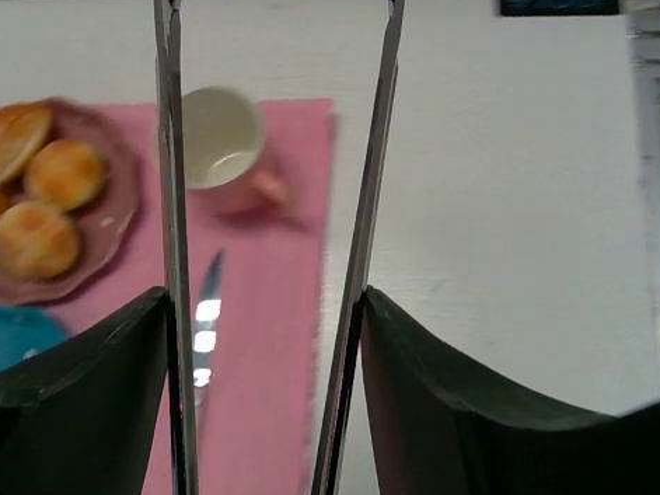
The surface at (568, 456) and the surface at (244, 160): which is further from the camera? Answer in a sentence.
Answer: As for the surface at (568, 456) and the surface at (244, 160), the farther away is the surface at (244, 160).
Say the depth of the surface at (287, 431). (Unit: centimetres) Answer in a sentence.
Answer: Measured from the camera, the surface at (287, 431) is 43.3 cm away.
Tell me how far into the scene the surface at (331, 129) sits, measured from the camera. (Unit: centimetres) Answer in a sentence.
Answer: Seen from the camera, the surface at (331, 129) lies at a depth of 49.5 cm.
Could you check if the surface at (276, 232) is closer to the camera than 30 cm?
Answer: No
